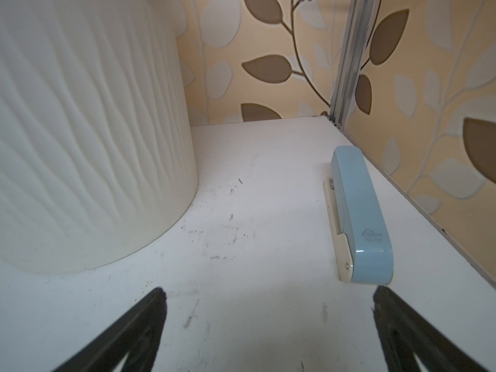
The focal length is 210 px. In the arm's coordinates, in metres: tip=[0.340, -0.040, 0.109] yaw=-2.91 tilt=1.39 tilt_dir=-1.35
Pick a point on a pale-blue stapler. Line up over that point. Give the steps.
Pale-blue stapler: at (356, 221)
Going straight down, the gripper lands at: (264, 368)
Error right in the picture ≈ 0.084 m
Error up in the picture ≈ 0.087 m
Picture right, in the arm's axes = (cos(yaw), sin(yaw)) = (cos(-2.91), sin(-2.91)) = (-0.973, -0.230)
Picture up, in the arm's axes = (-sin(yaw), cos(yaw)) = (0.230, -0.973)
Move = error right · picture right + error up · picture up = 0.084 · (-0.973, -0.230) + 0.087 · (0.230, -0.973) = (-0.062, -0.104) m
Goal = tip + move = (0.340, -0.040) + (-0.062, -0.104) = (0.278, -0.144) m
Length of the move = √((-0.062)² + (-0.104)²) = 0.121 m
Already lined up (within 0.02 m)? 0.121 ≥ 0.02, so no
